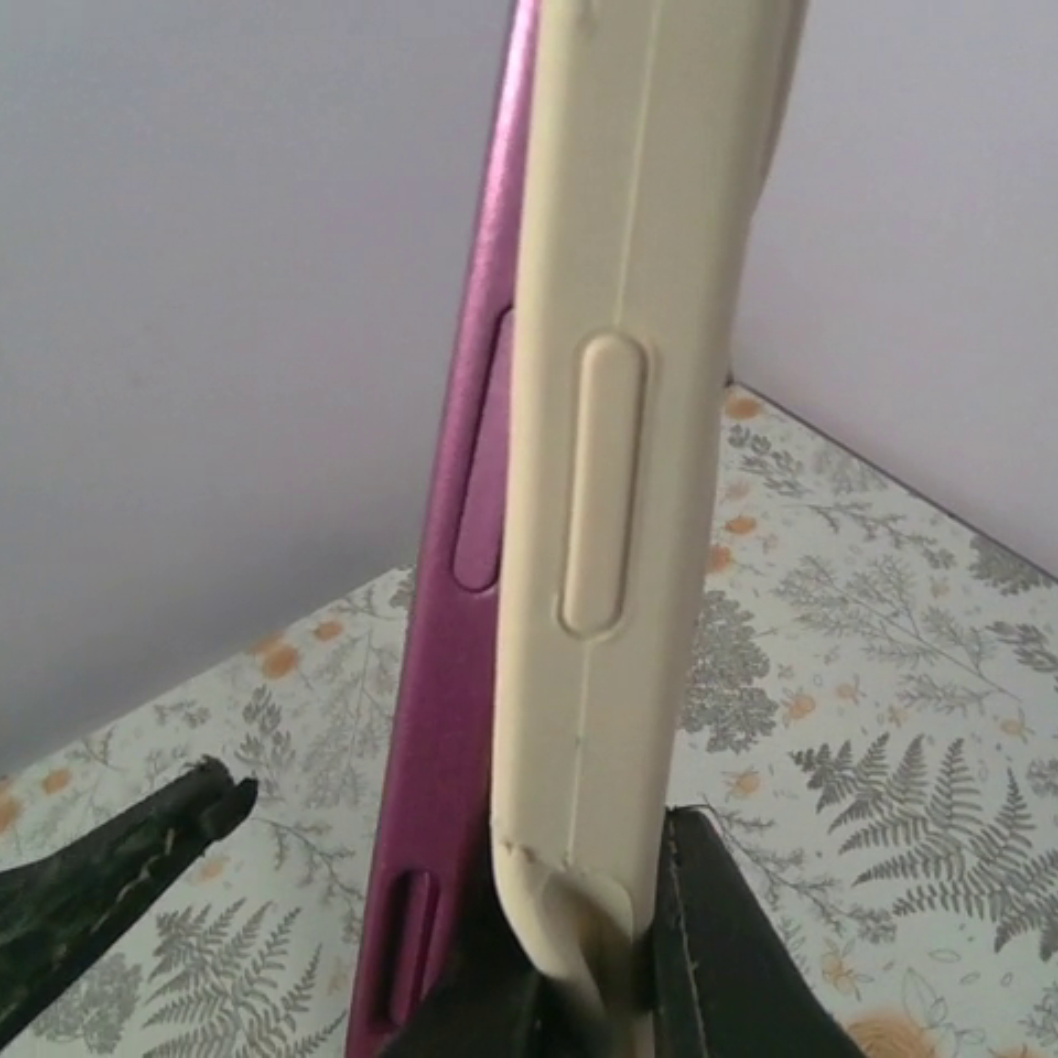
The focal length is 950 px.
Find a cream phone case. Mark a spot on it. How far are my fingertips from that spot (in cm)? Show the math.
Where the fingertips would meet: pixel (616, 874), depth ~ 9.5 cm
Cream phone case: pixel (660, 71), depth ~ 4.7 cm
Ahead = object depth - fingertip depth = 4.7 - 9.5 = -4.8 cm
Right of the fingertips ~ 0.1 cm
Down from the fingertips ~ -5.7 cm
Straight-line distance = sqrt(ahead**2 + right**2 + down**2) = sqrt((-4.8)**2 + 0.1**2 + (-5.7)**2) = 7.5 cm
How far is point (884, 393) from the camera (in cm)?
64.0
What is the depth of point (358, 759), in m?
0.587
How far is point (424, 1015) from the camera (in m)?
0.058
